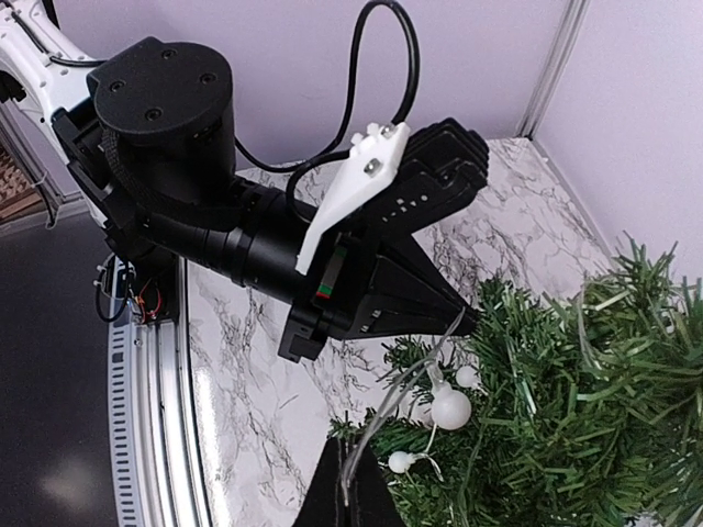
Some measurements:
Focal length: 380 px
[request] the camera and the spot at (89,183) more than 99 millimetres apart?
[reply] Yep.
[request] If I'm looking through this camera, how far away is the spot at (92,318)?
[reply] The spot at (92,318) sits about 490 millimetres away.
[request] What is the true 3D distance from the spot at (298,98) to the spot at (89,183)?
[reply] Just about 483 millimetres.
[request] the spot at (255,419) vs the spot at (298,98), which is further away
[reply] The spot at (298,98) is further away.
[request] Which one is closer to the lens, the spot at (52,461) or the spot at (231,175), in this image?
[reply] It looks like the spot at (231,175) is nearer.
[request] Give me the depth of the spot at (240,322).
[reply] Depth: 499 millimetres.
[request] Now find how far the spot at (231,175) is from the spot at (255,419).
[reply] That's roughly 350 millimetres.
